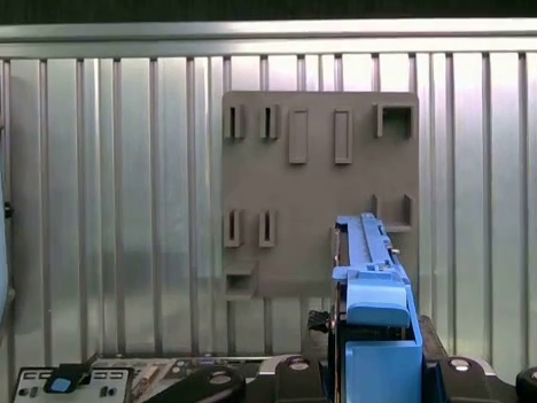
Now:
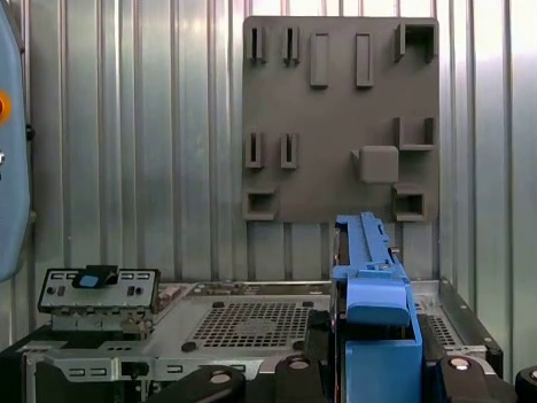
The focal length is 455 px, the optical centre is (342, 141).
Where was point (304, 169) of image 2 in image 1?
[283, 246]
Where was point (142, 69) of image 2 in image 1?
[122, 144]
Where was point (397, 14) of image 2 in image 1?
[377, 88]
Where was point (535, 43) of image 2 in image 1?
[515, 116]
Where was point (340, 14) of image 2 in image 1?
[319, 89]
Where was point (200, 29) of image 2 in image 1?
[179, 103]
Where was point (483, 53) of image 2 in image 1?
[463, 129]
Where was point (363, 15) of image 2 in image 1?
[342, 90]
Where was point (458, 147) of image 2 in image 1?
[437, 221]
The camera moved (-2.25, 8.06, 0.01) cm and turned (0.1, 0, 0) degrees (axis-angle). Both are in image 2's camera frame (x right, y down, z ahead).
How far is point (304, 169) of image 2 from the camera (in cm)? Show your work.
Same point in image 1: (283, 246)
Lens distortion: small
With the camera's turn undone = (283, 246) rotated by (-0.1, 0, 0) degrees = (283, 247)
Parallax in y = 247 − 169 = 78 px
Pixels from centre = 247 − 141 = 106 px
Depth = (focal length × move down − pixels from centre × move ahead) ÷ parallax = (455 × 8.06 − 106 × 0.01) ÷ 78 = (3667.3 − 1.06) ÷ 78 = 3666.24 ÷ 78 = 47.0 cm
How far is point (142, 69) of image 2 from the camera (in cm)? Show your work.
Same point in image 1: (122, 144)
Lens distortion: small
With the camera's turn undone = (122, 144) rotated by (-0.1, 0, 0) degrees = (122, 145)
Parallax in y = 145 − 69 = 76 px
Pixels from centre = 145 − 141 = 4 px
Depth = (focal length × move down − pixels from centre × move ahead) ÷ parallax = (455 × 8.06 − 4 × 0.01) ÷ 76 = (3667.3 − 0.04) ÷ 76 = 3667.26 ÷ 76 = 48.3 cm
